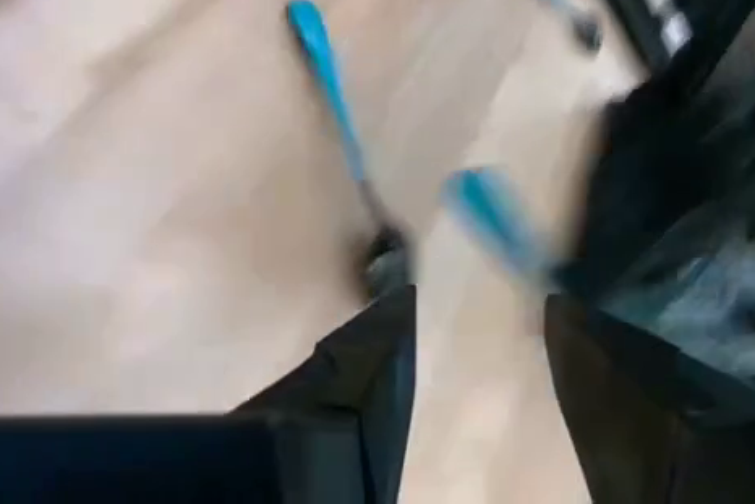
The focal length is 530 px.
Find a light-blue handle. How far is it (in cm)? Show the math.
Position in the image: (303, 12)
Opposite edges: (298, 0), (366, 170)
Apparent span = √((366 - 298)² + (170 - 0)²) = 183 px
Real span ≈ 10.2 cm
Depth = focal length · real span / apparent span = 530 · 10.2 / 183 = 29.5 cm
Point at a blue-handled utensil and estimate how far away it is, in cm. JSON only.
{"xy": [587, 28], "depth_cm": 54.3}
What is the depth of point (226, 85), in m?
0.260
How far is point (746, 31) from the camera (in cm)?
15.7
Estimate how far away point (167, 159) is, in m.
0.237
